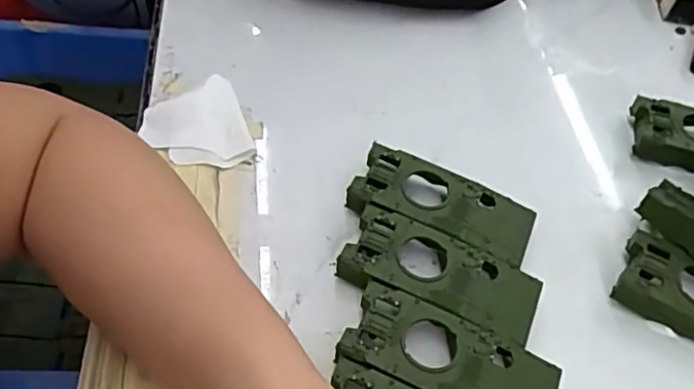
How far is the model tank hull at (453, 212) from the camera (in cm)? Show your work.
Endpoints: (354, 178), (530, 236)
True size ~ 10.9 cm
Apparent size = sqrt((530 - 354)**2 + (236 - 178)**2) = 185 px
Focal length ~ 620 px
Distance = focal length * true size / apparent size = 620 * 10.9 / 185 = 36.5 cm
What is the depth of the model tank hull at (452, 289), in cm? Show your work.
Endpoints: (346, 245), (534, 312)
True size ~ 10.9 cm
Apparent size = sqrt((534 - 346)**2 + (312 - 245)**2) = 200 px
Distance = focal length * true size / apparent size = 620 * 10.9 / 200 = 33.8 cm
